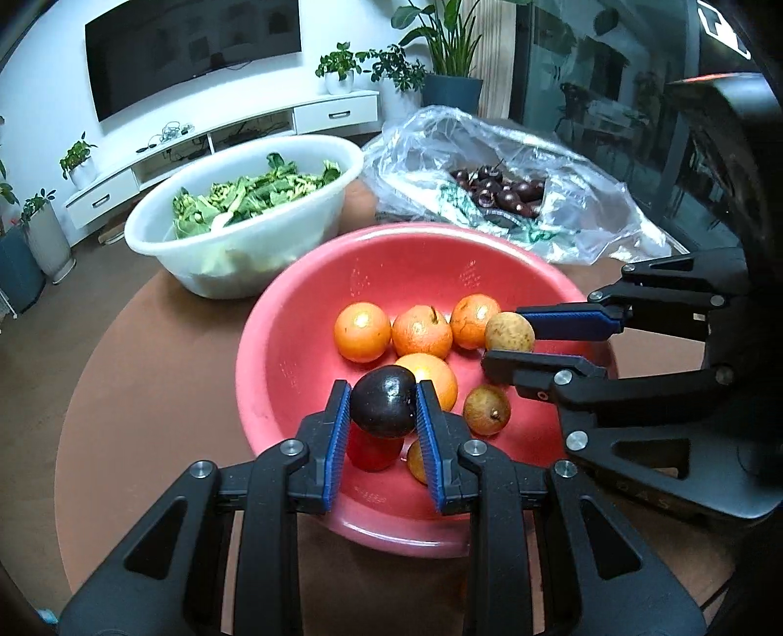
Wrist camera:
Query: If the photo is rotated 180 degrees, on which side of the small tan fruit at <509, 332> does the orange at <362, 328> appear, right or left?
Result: Right
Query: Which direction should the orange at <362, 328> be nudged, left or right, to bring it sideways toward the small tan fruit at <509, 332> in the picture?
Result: Right
